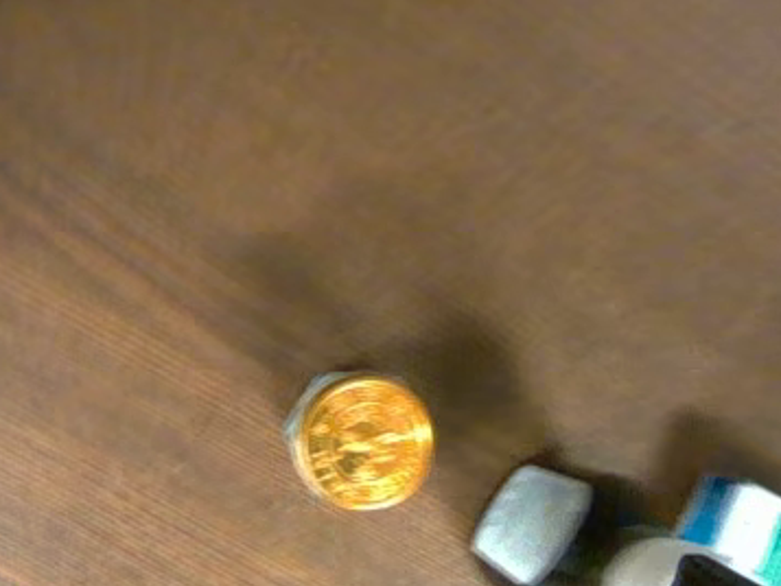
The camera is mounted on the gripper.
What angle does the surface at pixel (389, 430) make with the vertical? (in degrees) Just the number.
89
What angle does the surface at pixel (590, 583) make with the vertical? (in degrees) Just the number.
2
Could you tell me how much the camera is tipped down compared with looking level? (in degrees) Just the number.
77
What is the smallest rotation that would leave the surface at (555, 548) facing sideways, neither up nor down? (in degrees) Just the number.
1
